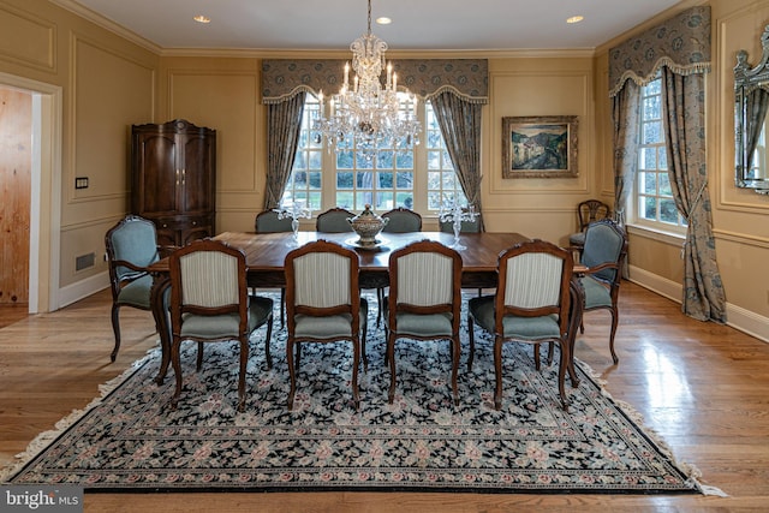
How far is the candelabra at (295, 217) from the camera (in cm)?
395.9
